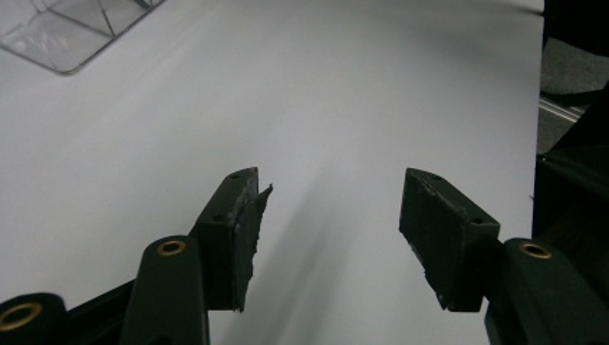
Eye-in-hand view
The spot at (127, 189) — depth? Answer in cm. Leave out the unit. 16.6
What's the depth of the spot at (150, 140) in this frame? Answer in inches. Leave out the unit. 7.2
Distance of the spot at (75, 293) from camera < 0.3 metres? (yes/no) yes
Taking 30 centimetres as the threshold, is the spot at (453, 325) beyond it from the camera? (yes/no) no
